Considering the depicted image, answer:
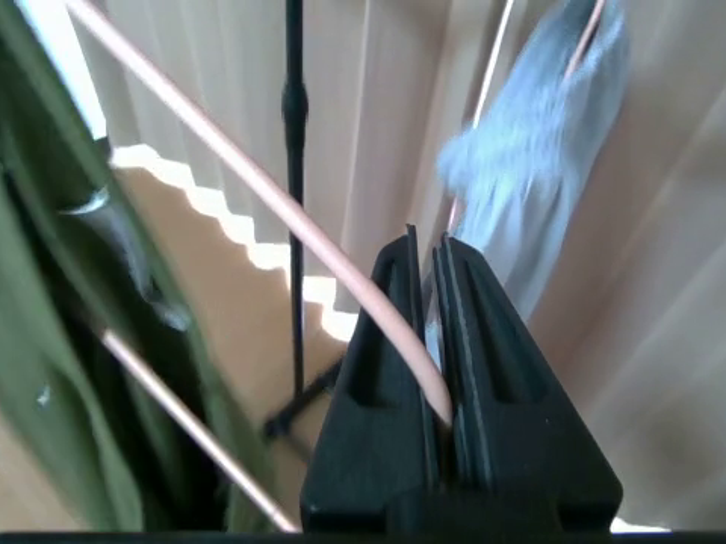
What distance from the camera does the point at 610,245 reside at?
637 millimetres

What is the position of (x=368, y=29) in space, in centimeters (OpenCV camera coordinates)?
(0.8, -32.4, 66.2)

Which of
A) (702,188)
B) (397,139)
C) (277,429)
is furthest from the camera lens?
(277,429)

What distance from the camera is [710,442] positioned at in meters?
0.750

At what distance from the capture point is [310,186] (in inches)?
37.69

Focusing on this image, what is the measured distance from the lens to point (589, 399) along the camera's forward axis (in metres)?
0.865

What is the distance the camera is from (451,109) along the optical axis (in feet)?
2.342

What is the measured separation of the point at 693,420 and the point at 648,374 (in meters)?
0.109

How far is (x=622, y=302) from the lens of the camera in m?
0.683

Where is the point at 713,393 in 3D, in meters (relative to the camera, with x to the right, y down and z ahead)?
(0.512, 0.178, 0.690)

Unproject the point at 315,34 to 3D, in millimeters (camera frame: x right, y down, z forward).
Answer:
(-66, -335, 701)

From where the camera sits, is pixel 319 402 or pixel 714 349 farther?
pixel 319 402

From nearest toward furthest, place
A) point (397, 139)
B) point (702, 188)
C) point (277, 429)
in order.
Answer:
point (702, 188) < point (397, 139) < point (277, 429)

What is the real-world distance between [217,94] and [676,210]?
0.799 meters

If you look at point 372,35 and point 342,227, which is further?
point 342,227

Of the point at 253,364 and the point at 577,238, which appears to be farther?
the point at 253,364

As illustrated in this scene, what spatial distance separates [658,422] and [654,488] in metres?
0.215

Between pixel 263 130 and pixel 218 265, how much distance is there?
1.660 ft

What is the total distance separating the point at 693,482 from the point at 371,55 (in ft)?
2.954

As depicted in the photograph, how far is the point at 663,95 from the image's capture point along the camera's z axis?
0.488 metres

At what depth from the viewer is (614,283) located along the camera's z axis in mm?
671

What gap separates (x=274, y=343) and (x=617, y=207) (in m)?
0.843

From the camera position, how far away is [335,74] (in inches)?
28.71
